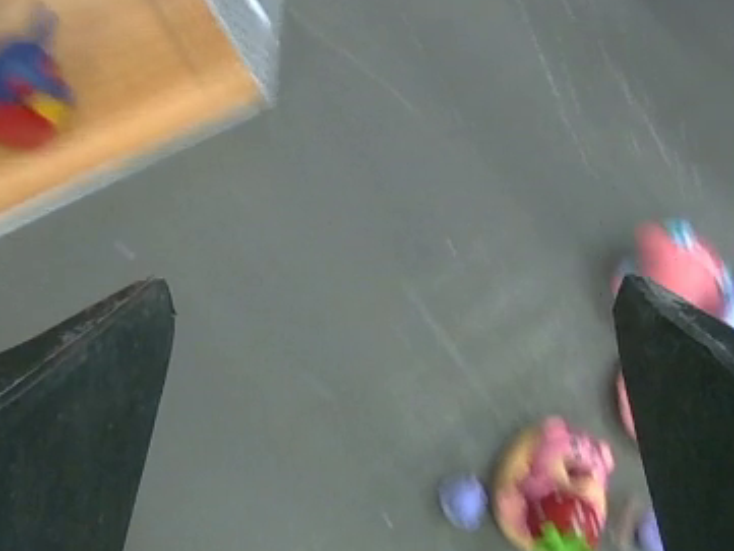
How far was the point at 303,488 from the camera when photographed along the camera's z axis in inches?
15.42

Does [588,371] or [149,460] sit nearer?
[149,460]

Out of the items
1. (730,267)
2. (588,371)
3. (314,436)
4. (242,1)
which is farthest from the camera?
(730,267)

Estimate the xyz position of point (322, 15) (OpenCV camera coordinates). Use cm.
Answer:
(-2.6, -15.1, 45.1)

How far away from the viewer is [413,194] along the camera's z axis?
1.427ft

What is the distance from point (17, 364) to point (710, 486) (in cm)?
9.2

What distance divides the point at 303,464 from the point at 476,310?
0.119m

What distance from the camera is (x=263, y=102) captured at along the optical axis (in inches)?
17.01

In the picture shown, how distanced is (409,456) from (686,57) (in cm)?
30.0

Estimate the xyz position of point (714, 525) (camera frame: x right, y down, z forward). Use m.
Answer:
(0.045, 0.032, 0.106)

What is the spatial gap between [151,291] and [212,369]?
0.260 metres

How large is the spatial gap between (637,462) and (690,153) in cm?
18.5

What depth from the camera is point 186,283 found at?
1.327ft

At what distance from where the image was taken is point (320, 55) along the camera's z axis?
445 mm

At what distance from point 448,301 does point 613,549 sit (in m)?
0.148

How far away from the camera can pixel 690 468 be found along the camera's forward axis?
113 millimetres

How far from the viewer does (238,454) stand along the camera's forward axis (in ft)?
1.281

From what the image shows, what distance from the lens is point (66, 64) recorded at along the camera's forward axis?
40.7 centimetres

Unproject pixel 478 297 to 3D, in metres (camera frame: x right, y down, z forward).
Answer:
(0.060, 0.011, 0.427)

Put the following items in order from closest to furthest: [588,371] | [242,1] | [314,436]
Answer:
[242,1], [314,436], [588,371]

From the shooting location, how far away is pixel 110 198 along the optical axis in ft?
1.340

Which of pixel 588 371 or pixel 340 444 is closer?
pixel 340 444

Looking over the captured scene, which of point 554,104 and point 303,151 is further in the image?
point 554,104
